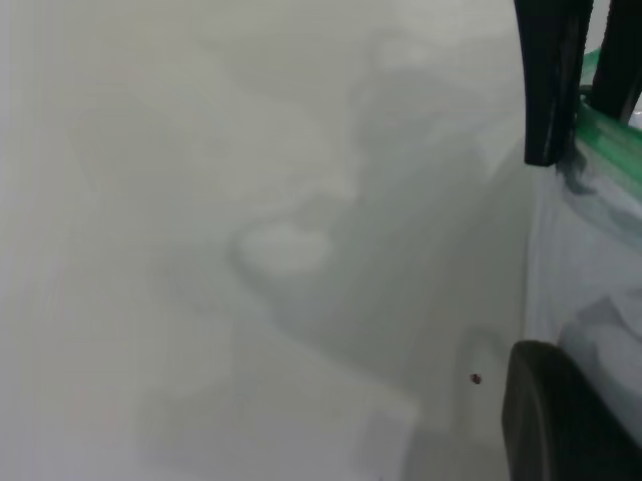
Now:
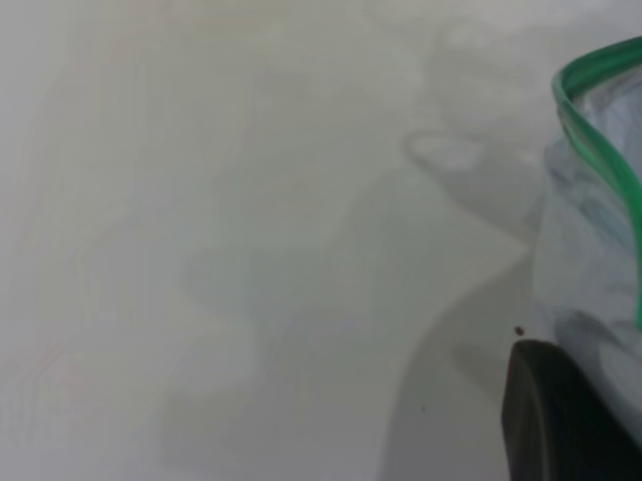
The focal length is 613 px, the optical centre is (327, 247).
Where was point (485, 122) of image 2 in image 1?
[429, 143]
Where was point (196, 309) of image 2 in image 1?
[134, 382]
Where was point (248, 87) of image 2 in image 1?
[178, 125]
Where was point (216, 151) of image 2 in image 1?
[147, 200]
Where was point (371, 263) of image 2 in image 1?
[321, 310]
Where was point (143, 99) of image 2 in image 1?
[66, 148]
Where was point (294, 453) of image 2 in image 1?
out of view
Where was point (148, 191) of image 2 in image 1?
[76, 252]
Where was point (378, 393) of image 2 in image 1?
[336, 458]
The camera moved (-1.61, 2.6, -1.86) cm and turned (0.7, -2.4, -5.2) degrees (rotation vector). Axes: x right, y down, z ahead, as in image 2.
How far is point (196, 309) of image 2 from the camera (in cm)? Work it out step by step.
Match in image 1: (134, 382)
Lens distortion: small
Corrected for the turn = (134, 382) rotated by (-0.7, 2.4, 5.2) degrees = (150, 371)
Disparity in y = 371 - 309 = 62 px
Pixels from centre = 371 - 247 = 124 px
Depth = (focal length · move down - pixels from centre · move ahead) / disparity = (613 · 2.6 - 124 · (-1.86)) / 62 = (1593.8 - (-230.64)) / 62 = 1824.44 / 62 = 29.4 cm
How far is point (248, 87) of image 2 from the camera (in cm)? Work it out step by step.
Match in image 1: (178, 125)
Lens distortion: small
Corrected for the turn = (178, 125) rotated by (-0.7, 2.4, 5.2) degrees = (216, 122)
Disparity in y = 122 - 87 = 35 px
Pixels from centre = 122 - 247 = -125 px
Depth = (focal length · move down - pixels from centre · move ahead) / disparity = (613 · 2.6 - (-125) · (-1.86)) / 35 = (1593.8 - 232.5) / 35 = 1361.3 / 35 = 38.9 cm
